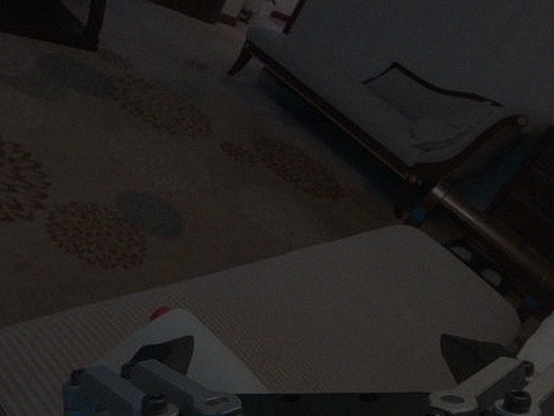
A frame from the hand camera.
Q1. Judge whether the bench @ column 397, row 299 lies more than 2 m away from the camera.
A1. No.

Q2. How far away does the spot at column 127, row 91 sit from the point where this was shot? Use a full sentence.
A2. Seen from the camera, the spot at column 127, row 91 lies at a depth of 2.55 m.

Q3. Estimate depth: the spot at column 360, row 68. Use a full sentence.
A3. The spot at column 360, row 68 appears at a camera distance of 3.84 m.

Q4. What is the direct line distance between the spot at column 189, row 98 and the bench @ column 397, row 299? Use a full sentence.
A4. The distance from the spot at column 189, row 98 to the bench @ column 397, row 299 is 1.96 m.

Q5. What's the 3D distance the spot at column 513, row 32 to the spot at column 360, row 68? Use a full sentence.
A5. The vector from the spot at column 513, row 32 to the spot at column 360, row 68 has a length of 1.01 m.

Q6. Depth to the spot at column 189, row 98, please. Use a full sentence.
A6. The depth at the spot at column 189, row 98 is 2.88 m.

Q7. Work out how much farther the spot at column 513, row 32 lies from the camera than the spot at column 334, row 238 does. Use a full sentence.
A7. Along the optical axis, the spot at column 513, row 32 lies beyond the spot at column 334, row 238 by 0.88 m.

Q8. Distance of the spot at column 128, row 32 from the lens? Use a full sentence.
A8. The range from the camera to the spot at column 128, row 32 is 3.23 m.

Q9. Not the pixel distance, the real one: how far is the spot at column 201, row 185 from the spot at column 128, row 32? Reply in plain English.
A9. Straight-line distance, the spot at column 201, row 185 to the spot at column 128, row 32: 1.51 m.

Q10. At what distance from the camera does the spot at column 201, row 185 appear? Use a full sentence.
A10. The depth at the spot at column 201, row 185 is 2.19 m.

